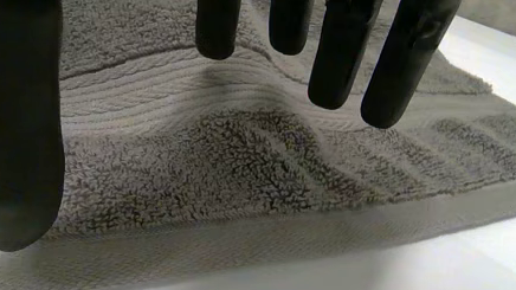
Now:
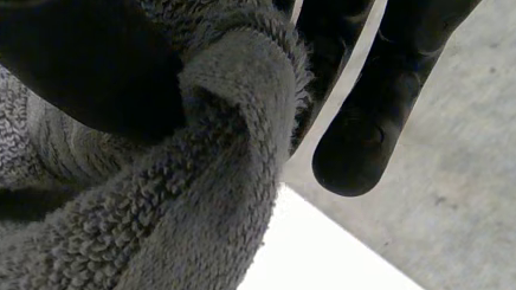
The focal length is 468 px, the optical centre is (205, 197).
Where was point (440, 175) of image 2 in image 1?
out of view
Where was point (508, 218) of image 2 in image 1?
out of view
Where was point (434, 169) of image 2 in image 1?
out of view
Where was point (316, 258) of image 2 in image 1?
out of view
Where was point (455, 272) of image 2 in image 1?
out of view
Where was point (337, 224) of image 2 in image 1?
out of view
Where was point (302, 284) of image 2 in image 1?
out of view
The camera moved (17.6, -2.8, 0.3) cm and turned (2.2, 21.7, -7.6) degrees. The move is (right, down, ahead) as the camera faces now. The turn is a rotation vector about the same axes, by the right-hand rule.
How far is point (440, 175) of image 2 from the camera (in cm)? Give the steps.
Same point in image 1: out of view, so can't triangulate
Depth by eye ≈ 58.2 cm
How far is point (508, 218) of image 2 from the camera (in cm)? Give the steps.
Same point in image 1: out of view, so can't triangulate
Depth by eye ≈ 56.3 cm
